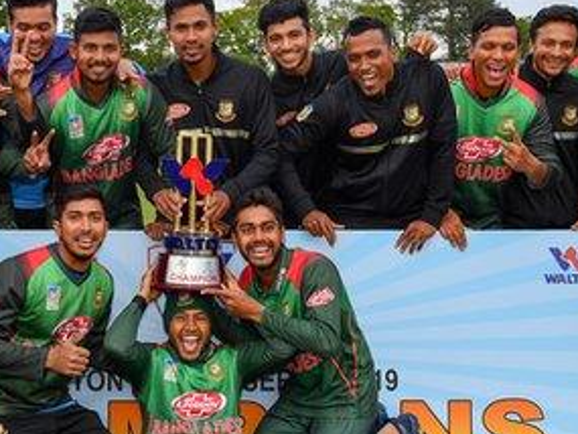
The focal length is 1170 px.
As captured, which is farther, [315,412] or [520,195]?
[520,195]

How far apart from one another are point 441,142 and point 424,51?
2.03 ft

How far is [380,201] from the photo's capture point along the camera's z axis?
277 inches

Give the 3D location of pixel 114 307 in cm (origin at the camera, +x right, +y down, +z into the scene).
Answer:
(-99, 51, 662)

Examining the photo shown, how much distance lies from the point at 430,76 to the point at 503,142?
0.58 meters

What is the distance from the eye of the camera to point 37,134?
6467 mm

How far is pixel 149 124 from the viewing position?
672cm

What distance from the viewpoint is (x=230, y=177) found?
22.9 feet

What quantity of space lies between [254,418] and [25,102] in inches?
88.4

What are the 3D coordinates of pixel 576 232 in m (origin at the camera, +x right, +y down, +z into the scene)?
(1.65, 0.09, 6.97)

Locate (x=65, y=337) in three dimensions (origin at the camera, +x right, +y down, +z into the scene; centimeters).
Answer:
(-112, 61, 583)

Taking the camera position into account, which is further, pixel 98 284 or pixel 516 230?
pixel 516 230

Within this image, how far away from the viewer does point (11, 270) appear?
5.77 m

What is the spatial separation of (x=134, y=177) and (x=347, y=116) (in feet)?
4.26

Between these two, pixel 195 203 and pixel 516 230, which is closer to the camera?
pixel 195 203

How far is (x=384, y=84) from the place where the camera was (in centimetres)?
699

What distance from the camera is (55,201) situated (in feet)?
22.2

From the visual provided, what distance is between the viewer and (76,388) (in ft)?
22.0

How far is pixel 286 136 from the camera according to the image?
23.2 feet

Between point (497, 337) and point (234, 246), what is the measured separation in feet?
5.31

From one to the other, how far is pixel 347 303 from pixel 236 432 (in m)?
0.94
